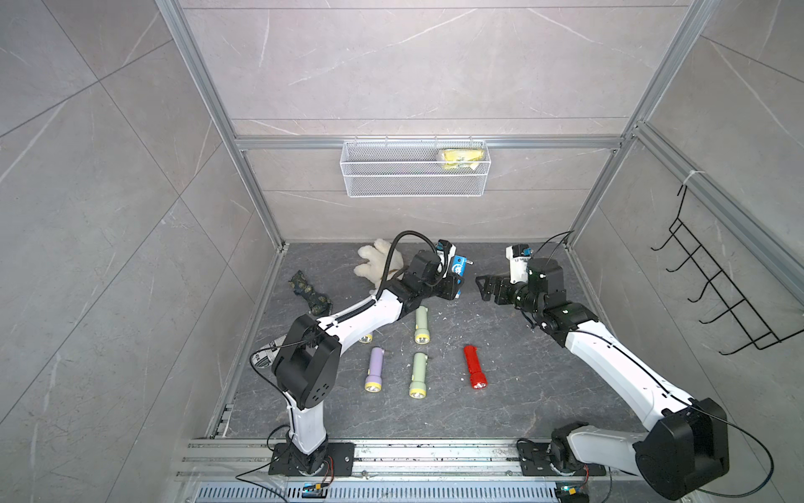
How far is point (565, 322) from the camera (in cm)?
56.4
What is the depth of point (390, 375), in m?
0.892
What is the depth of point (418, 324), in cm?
96.4
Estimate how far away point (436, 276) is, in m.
0.770
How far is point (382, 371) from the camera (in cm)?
88.3
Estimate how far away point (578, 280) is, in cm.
113.5
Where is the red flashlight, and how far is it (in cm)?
(478, 378), 85.0 cm
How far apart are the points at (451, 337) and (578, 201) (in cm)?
69.3
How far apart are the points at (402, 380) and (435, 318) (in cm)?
22.8
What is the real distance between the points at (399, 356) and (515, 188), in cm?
70.2
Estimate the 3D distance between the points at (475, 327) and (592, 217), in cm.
62.9
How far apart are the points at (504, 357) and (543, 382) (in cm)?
12.2
